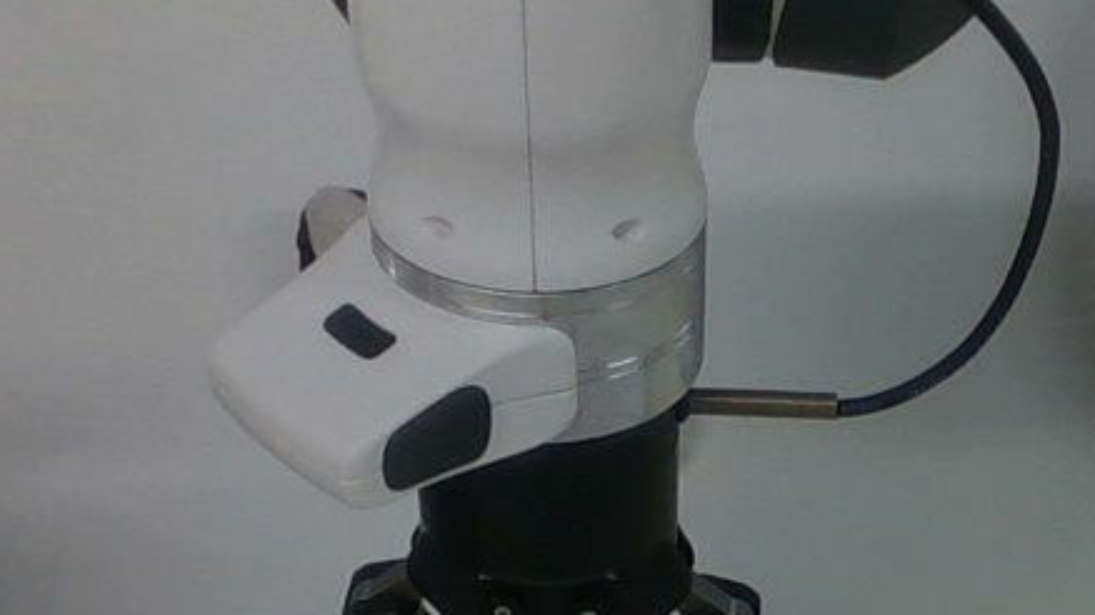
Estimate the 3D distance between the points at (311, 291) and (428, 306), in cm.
3.5
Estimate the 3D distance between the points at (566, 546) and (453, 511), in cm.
3.2
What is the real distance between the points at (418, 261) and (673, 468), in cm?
10.5
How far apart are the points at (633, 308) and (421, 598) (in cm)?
14.2
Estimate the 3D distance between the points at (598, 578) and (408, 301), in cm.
10.1
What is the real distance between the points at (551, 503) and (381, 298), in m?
0.07
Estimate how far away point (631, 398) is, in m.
0.58
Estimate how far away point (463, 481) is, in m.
0.60
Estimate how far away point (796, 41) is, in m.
0.60
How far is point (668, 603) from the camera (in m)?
0.66
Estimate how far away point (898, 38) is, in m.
0.60
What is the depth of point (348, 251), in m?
0.57
